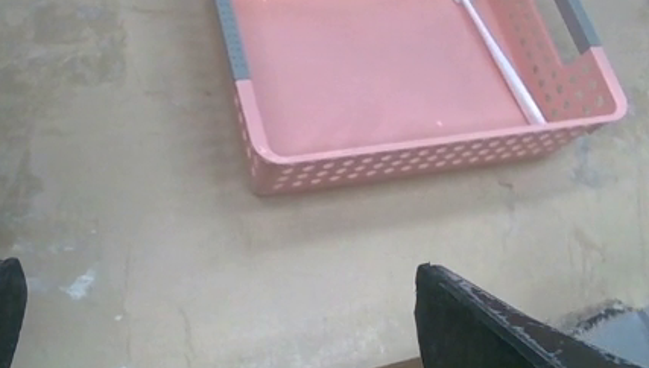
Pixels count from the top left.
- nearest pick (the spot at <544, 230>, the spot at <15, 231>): the spot at <15, 231>
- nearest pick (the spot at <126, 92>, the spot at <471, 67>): the spot at <126, 92>
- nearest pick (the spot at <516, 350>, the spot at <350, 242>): the spot at <516, 350>
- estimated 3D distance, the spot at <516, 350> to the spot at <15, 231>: 42.0 cm
